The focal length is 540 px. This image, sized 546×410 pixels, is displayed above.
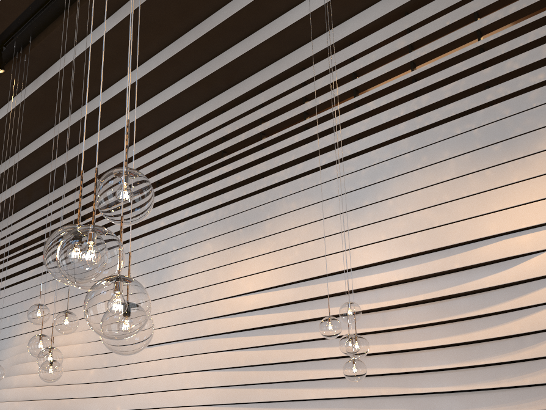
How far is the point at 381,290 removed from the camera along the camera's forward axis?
15.2 ft

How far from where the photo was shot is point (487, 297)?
4.09 metres

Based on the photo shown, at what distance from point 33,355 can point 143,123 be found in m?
4.13

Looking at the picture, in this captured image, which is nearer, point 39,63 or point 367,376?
point 367,376

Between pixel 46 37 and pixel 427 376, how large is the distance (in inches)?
218

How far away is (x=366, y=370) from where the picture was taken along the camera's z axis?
3.70m

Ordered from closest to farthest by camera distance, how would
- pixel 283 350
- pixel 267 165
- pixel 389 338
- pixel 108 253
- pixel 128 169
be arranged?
pixel 108 253, pixel 128 169, pixel 389 338, pixel 283 350, pixel 267 165

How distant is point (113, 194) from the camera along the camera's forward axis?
150 centimetres

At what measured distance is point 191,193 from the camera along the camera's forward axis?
21.1 feet

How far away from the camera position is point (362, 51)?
5.49 m

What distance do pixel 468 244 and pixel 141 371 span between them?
12.9ft

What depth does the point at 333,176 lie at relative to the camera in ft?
16.9

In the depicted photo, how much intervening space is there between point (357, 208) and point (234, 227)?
150 centimetres

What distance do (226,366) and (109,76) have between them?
3857 mm

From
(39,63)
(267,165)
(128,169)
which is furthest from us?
(39,63)

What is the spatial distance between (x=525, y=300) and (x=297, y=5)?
141 inches

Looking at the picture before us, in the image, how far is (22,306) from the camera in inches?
328

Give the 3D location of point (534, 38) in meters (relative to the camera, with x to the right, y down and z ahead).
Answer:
(1.98, -1.25, 4.32)

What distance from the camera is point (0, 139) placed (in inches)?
318

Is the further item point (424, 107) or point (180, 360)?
point (180, 360)

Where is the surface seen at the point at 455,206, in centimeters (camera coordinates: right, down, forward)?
(144, 1, 429)

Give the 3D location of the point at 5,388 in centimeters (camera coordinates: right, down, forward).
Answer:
(-371, 253, 714)

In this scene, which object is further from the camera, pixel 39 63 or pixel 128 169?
pixel 39 63
